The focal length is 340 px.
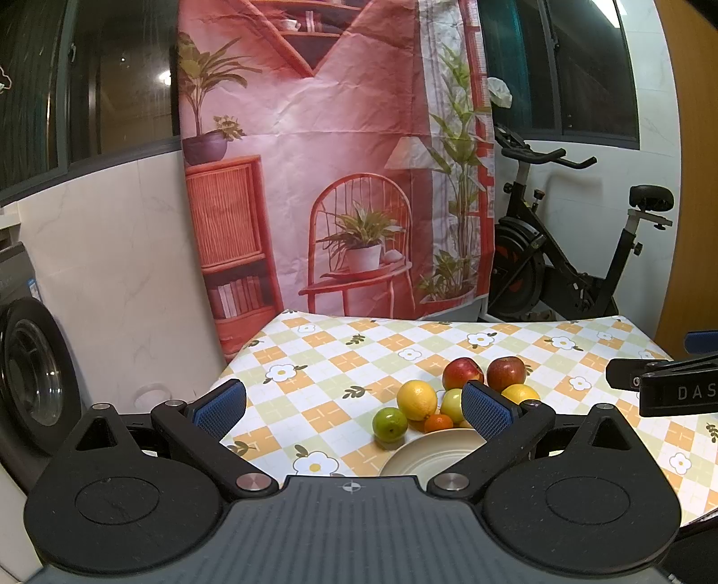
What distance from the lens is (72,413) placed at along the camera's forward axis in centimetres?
77.6

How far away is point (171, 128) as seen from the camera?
0.986 meters

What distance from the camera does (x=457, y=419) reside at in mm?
410

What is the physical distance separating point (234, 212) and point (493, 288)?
4.250 ft

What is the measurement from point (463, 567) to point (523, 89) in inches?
87.08

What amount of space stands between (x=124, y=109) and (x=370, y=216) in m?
1.039

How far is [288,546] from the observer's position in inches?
1.70

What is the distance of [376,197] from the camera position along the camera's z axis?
108.4cm

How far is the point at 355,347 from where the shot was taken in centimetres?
65.0

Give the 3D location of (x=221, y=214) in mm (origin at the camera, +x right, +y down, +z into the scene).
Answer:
(-353, -241, 844)

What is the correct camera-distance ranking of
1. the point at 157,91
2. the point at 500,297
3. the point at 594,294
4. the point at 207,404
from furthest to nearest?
the point at 500,297 → the point at 594,294 → the point at 157,91 → the point at 207,404

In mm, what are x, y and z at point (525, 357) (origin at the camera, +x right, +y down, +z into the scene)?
(321, 99, 559)

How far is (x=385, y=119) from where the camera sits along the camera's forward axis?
100.3cm

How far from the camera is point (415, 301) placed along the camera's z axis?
1.315 m

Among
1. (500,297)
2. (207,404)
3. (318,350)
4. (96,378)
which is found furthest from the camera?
(500,297)

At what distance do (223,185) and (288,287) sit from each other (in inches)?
14.49

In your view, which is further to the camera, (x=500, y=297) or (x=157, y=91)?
(x=500, y=297)

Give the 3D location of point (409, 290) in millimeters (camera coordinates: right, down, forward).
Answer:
(218, -50, 1278)

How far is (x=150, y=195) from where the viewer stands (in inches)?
37.71

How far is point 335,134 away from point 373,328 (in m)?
0.619

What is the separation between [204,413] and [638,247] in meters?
1.435

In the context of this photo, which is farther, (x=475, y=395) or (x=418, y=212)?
(x=418, y=212)
